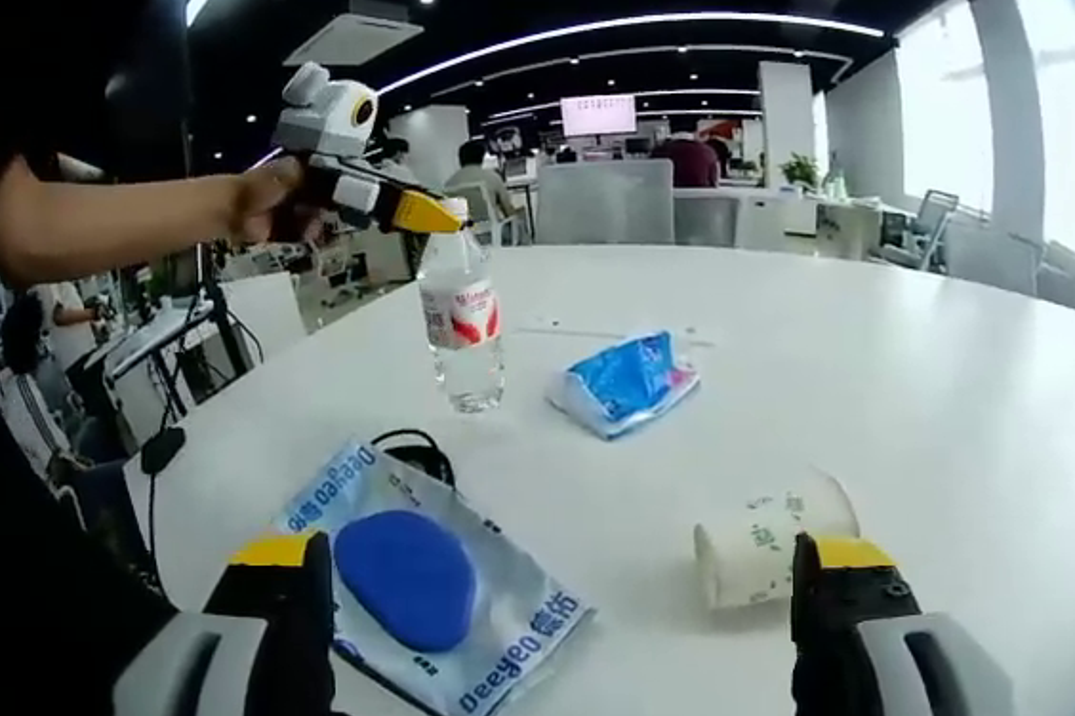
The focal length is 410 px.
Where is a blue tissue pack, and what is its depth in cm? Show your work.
Position in the image: (629, 381)
Endpoints: (604, 349), (642, 424)
Size in pixels = √((642 - 604)² + (424 - 349)²) = 84 px
Actual size ≈ 8.5 cm
Depth = focal length · actual size / size in pixels = 410 · 8.5 / 84 = 41.5 cm
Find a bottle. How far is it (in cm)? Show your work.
Position in the image: (462, 309)
Endpoints: (427, 327), (499, 315)
Size in pixels = √((499 - 427)² + (327 - 315)²) = 73 px
Actual size ≈ 5.8 cm
Depth = focal length · actual size / size in pixels = 410 · 5.8 / 73 = 32.6 cm
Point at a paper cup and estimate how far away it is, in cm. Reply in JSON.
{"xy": [744, 543], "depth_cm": 17.7}
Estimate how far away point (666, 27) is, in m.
3.163
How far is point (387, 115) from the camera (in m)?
4.800
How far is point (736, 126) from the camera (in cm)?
467.7
